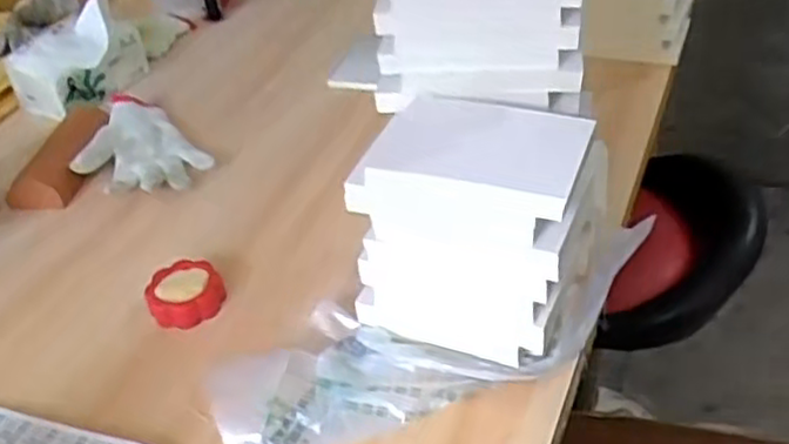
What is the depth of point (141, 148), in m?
0.89
